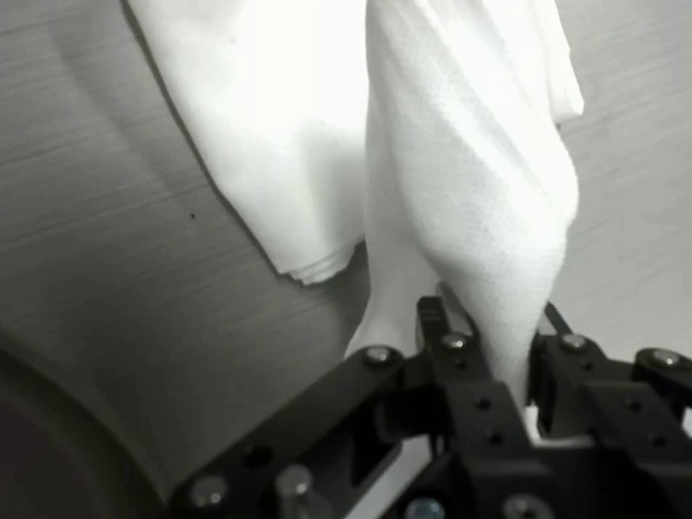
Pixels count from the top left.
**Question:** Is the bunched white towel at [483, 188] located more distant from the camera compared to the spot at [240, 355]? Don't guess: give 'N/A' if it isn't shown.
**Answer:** no

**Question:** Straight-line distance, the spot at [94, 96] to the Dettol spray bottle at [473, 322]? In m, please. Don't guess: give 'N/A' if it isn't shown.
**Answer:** N/A

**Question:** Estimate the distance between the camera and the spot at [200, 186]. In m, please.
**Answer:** ~0.24 m

